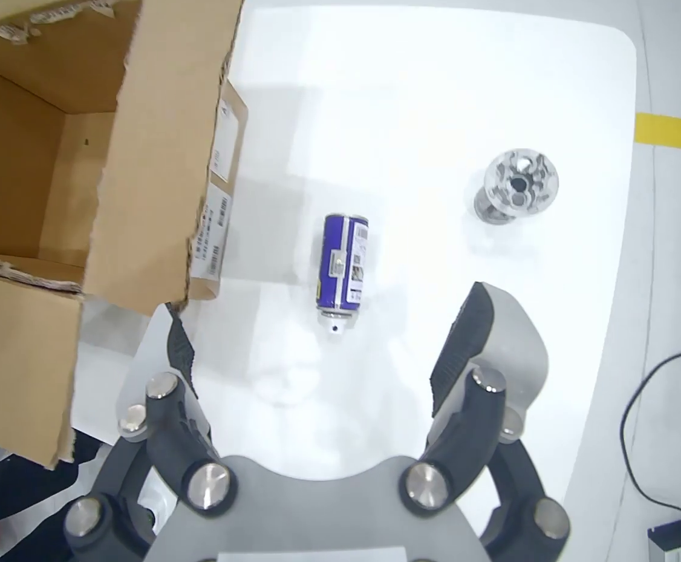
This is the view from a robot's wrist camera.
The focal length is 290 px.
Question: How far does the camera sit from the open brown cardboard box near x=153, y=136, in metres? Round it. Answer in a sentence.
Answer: The distance from the camera to the open brown cardboard box near x=153, y=136 is 0.17 m.

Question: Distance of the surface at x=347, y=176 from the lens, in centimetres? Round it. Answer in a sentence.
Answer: The estimated depth of the surface at x=347, y=176 from the camera is 32 cm.

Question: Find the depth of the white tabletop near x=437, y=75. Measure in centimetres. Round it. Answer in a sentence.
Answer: Along the camera's viewing axis, the white tabletop near x=437, y=75 is 31 cm out.

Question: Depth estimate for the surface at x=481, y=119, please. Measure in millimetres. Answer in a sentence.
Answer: From where the picture was taken, the surface at x=481, y=119 is about 297 mm away.

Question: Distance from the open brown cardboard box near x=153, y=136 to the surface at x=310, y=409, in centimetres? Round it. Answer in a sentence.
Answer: In the real scene, the surface at x=310, y=409 and the open brown cardboard box near x=153, y=136 are separated by 28 cm, point to point.

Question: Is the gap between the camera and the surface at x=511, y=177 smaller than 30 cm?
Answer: yes

